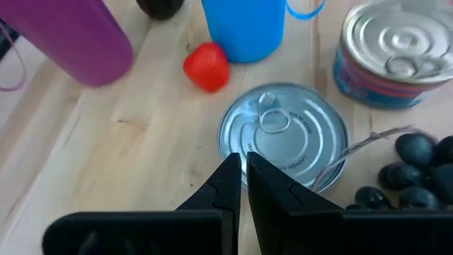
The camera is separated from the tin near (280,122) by 160 mm.
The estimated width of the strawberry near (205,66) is 40 mm.
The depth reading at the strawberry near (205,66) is 198 mm.
